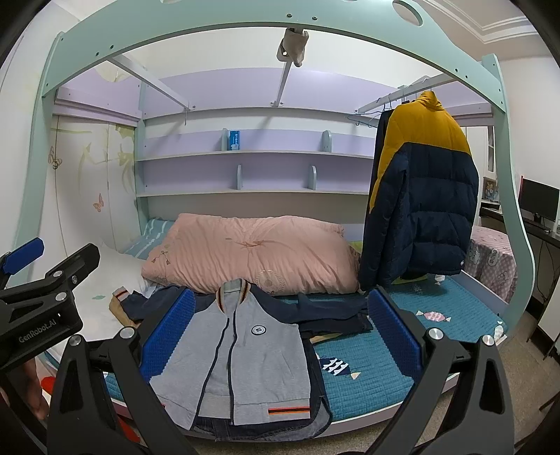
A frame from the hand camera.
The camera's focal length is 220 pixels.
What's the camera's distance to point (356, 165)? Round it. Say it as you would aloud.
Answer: One hundred thirty-three centimetres.
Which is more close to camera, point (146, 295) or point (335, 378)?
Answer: Point (335, 378).
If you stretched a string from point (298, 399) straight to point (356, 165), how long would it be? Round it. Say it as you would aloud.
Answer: One hundred thirty-three centimetres.
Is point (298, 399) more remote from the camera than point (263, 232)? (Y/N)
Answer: N.
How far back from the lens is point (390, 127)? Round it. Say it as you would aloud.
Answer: Sixty-one centimetres.
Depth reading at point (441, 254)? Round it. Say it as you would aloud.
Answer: Seventy-one centimetres.
